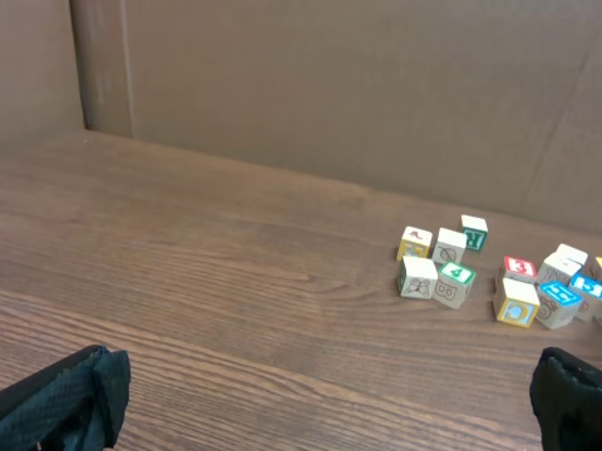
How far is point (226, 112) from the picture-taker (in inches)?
26.71

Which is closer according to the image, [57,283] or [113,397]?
[113,397]

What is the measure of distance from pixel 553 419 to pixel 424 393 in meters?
0.23

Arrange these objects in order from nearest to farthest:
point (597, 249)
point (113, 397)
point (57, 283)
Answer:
point (113, 397) < point (57, 283) < point (597, 249)

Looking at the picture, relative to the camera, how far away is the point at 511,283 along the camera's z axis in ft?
1.25

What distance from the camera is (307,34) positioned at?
57.9cm

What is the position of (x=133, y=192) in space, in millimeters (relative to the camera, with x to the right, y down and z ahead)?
(-214, -43, 528)

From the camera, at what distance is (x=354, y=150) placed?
0.63m

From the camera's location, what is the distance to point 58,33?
26.87 inches

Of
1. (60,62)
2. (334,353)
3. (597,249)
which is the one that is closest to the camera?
(334,353)

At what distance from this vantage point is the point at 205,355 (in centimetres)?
31.1

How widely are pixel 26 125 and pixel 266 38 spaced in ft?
1.32

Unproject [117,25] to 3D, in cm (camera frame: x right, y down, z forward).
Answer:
(-30.3, -33.1, 68.0)

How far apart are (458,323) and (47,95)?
712mm

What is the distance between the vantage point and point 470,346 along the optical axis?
0.35 m

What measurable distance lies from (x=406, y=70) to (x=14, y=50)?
0.57 metres

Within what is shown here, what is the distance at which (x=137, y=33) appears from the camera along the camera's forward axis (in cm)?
67.2

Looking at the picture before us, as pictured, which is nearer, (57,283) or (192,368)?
(192,368)

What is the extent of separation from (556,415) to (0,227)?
0.51 m

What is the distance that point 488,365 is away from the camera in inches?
12.94

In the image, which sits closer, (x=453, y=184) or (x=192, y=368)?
(x=192, y=368)

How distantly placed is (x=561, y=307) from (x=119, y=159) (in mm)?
594

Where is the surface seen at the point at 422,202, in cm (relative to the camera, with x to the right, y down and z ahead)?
(17.9, -3.4, 59.5)
